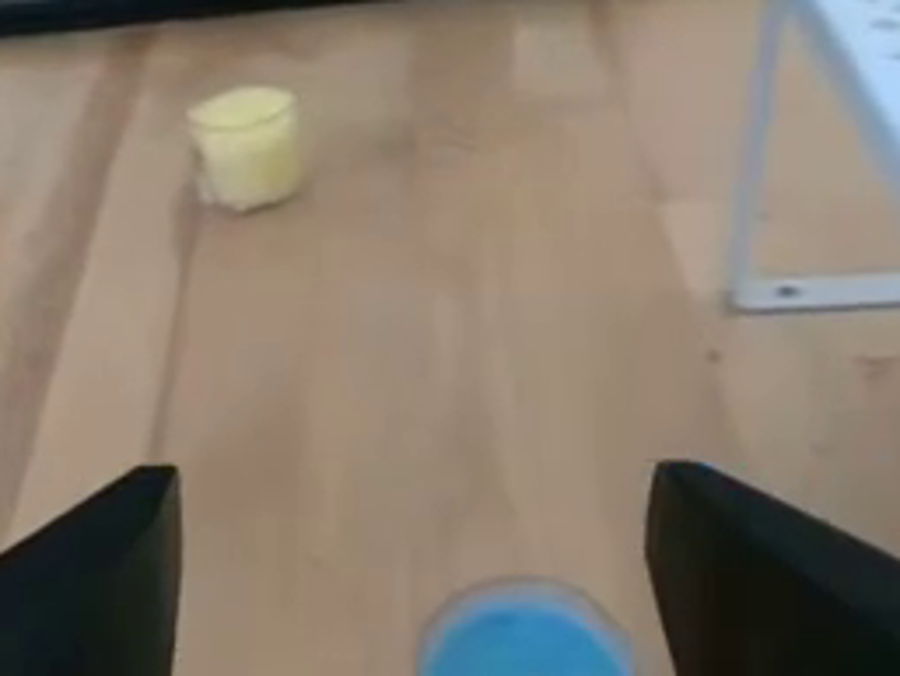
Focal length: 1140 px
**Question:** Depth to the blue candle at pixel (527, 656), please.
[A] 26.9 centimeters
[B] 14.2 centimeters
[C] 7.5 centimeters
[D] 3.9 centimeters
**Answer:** [A]

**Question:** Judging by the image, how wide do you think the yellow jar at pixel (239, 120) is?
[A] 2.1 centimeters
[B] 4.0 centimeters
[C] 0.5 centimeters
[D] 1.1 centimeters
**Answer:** [B]

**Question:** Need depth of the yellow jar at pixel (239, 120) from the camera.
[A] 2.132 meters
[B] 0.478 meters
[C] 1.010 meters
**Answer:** [B]

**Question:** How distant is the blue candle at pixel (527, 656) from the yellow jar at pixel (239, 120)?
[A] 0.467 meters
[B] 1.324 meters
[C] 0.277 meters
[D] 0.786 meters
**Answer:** [C]

